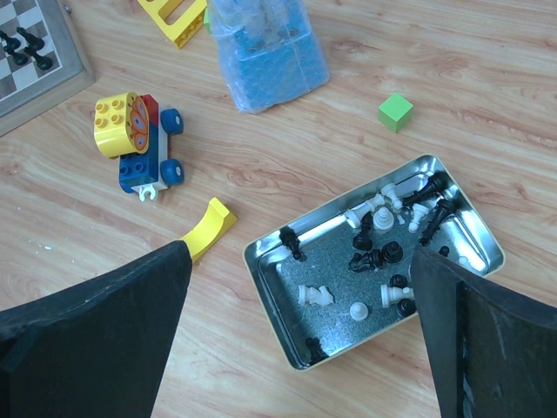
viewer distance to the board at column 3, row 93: 46 centimeters
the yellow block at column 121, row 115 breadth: 5 centimeters
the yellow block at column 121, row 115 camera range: 34 centimeters
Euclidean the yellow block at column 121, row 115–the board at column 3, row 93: 24 centimeters
